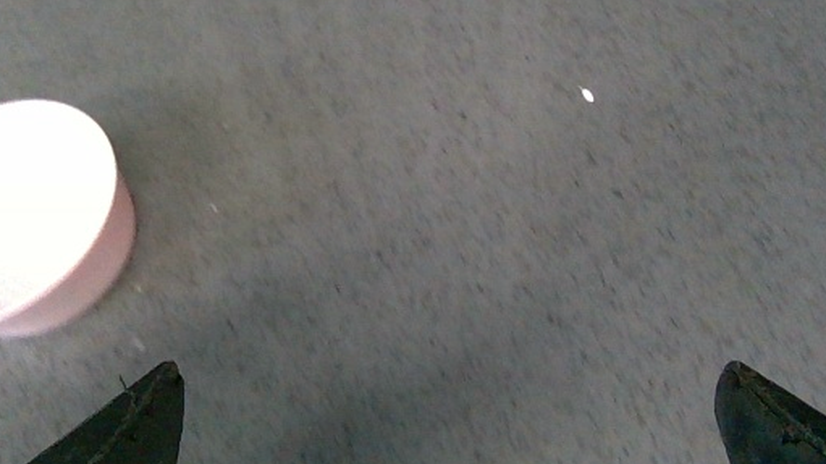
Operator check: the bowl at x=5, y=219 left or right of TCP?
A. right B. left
B.
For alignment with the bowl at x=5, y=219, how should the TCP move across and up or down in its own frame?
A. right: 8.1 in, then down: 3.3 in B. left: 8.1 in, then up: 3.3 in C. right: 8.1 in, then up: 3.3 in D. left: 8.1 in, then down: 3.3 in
D.
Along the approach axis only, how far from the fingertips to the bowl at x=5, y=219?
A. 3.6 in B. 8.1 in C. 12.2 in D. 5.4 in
B.
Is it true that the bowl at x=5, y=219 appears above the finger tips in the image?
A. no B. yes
B.
